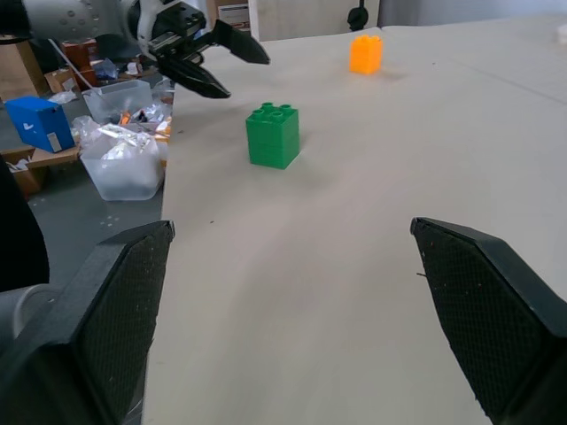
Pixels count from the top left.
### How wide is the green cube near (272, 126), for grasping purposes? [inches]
around 1.6 in

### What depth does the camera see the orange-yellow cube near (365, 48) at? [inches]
around 17.7 in

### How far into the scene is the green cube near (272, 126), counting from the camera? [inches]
around 10.0 in

